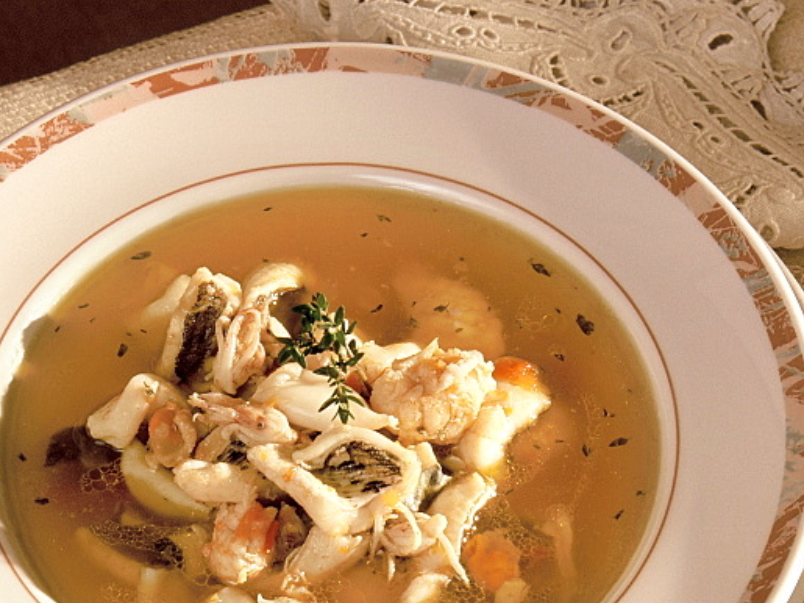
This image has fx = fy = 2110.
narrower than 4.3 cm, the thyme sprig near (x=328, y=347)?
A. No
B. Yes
B
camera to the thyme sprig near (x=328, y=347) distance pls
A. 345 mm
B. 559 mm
B
